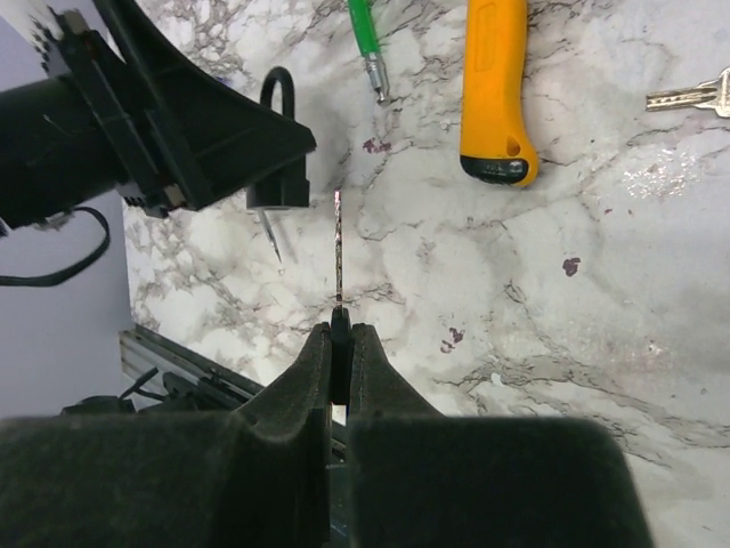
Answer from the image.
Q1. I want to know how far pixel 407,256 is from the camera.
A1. 285 millimeters.

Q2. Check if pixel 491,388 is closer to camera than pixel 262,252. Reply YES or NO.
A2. YES.

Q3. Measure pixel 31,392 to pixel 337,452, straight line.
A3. 557 millimeters.

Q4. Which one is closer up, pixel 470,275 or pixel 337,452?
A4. Pixel 470,275.

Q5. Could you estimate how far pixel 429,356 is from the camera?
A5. 282 millimeters.

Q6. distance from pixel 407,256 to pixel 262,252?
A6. 169 millimeters.

